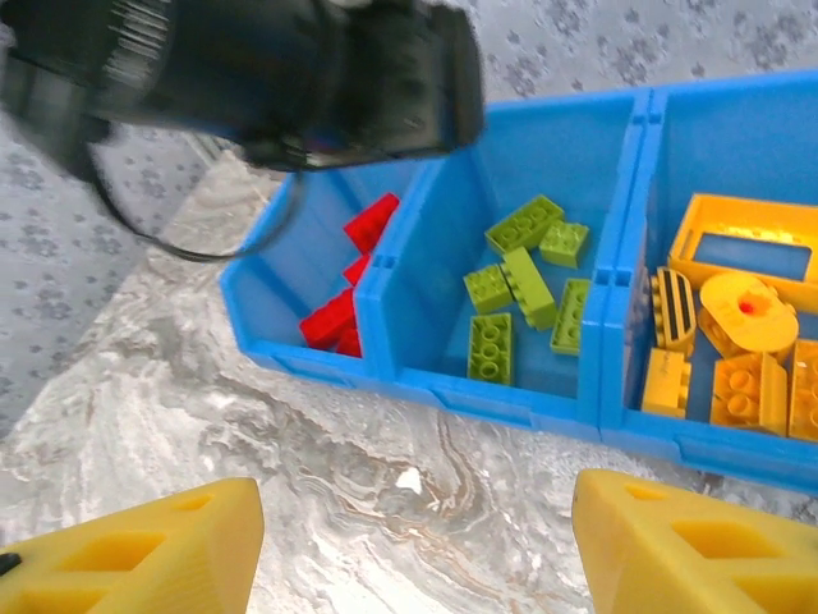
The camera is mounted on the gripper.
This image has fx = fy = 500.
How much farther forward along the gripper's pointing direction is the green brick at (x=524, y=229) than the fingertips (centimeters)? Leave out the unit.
35.7

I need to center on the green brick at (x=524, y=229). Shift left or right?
right

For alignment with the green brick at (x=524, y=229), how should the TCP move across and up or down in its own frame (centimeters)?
right 10.1; down 5.3

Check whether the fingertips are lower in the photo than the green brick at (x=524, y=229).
yes

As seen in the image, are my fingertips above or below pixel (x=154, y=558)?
above

